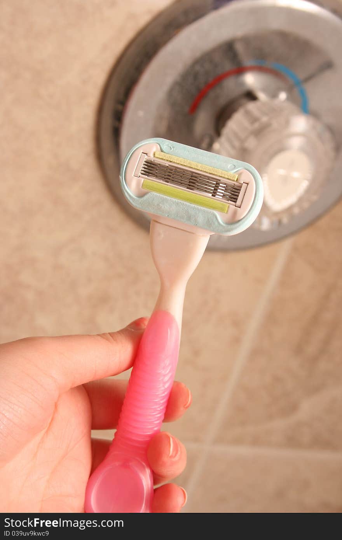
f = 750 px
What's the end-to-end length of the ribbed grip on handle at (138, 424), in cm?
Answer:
It's 7.4 centimeters long.
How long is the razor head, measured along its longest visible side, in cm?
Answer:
I'd guess 4.6 centimeters.
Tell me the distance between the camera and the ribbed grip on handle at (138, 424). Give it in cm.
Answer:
That's 26.9 centimeters.
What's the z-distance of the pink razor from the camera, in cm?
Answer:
Roughly 25.5 centimeters.
